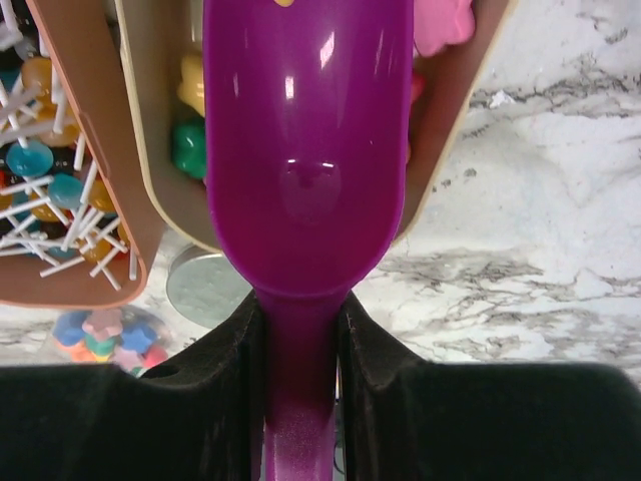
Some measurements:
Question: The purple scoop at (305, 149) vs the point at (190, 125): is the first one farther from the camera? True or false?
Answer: False

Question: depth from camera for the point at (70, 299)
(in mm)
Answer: 194 mm

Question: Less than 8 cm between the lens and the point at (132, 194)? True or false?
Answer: False

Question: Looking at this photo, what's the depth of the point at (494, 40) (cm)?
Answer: 10.6 cm

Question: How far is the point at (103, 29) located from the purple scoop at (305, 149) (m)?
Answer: 0.081 m

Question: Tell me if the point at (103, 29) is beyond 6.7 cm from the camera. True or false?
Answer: True

